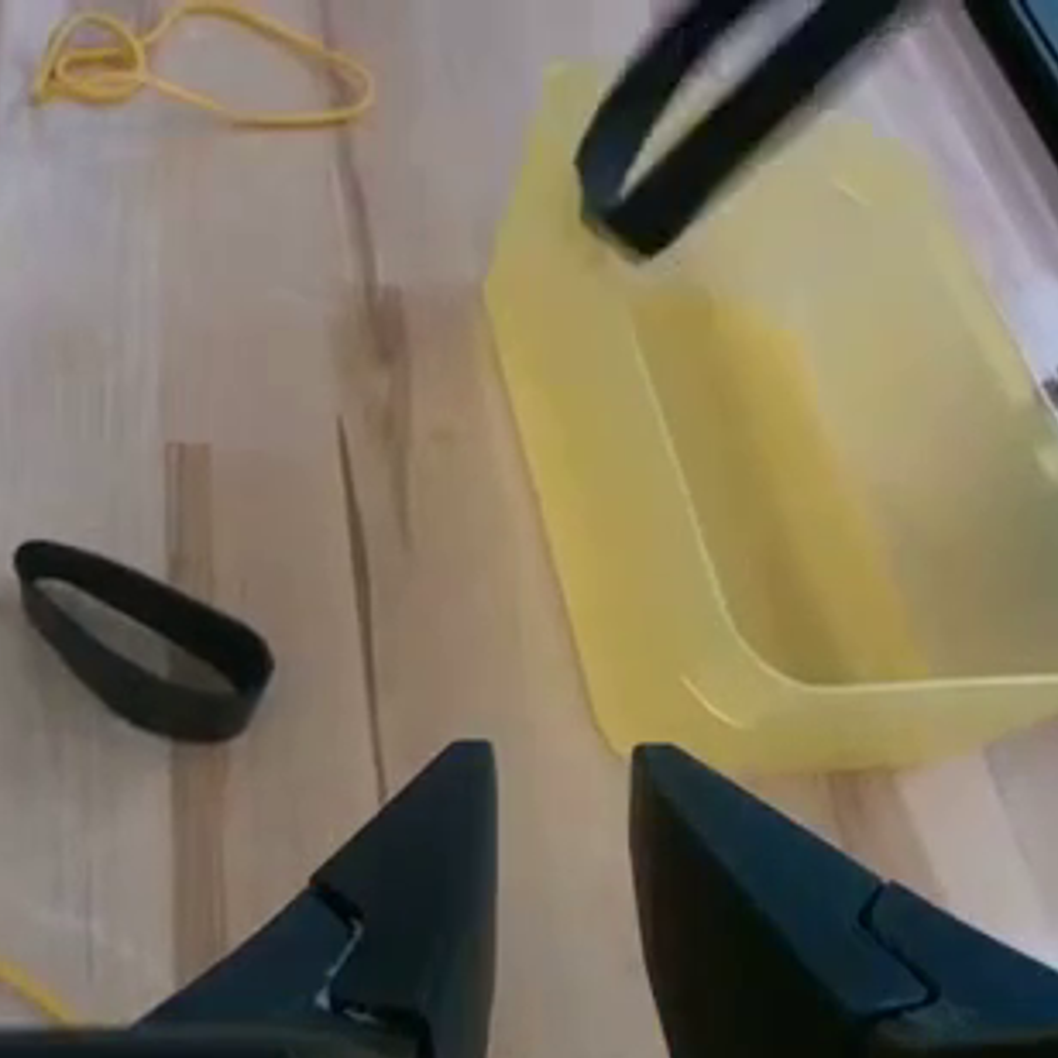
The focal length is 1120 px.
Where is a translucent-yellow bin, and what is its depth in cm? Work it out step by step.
Location: (857, 589)
Edge pixels: (533, 472), (1011, 343)
Size in pixels = sqrt((1011 - 533)**2 + (472 - 343)**2) = 495 px
True size ~ 13.6 cm
Distance = focal length * true size / size in pixels = 1120 * 13.6 / 495 = 30.8 cm
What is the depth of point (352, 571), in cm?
26.8
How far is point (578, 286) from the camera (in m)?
0.265
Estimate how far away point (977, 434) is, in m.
0.305
